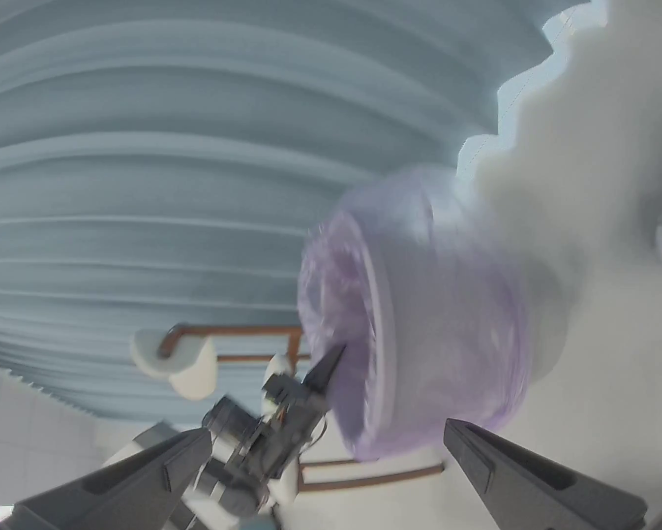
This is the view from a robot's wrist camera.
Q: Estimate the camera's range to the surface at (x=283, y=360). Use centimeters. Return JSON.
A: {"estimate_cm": 61.0}
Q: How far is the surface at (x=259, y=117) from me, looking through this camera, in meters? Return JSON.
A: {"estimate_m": 0.464}
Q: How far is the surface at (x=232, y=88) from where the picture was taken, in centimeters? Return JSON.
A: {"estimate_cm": 43.8}
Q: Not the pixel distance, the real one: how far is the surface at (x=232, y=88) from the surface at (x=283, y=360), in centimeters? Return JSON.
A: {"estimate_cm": 61.7}
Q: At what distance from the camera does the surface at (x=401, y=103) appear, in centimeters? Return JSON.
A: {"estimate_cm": 51.0}
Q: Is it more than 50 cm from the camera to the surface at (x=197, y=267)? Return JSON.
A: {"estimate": true}
